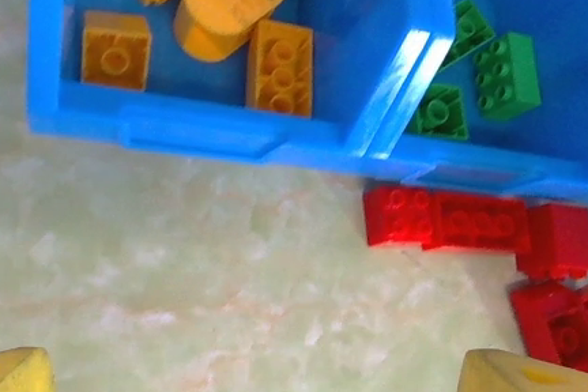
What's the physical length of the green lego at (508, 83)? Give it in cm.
Roughly 5.2cm at its longest.
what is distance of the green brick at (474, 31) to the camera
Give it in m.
About 0.355m.
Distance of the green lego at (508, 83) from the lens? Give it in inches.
The green lego at (508, 83) sits about 13.2in away.
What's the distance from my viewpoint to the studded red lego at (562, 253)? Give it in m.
The camera is 0.311m from the studded red lego at (562, 253).
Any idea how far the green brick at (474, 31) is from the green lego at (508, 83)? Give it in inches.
Around 1.8in.
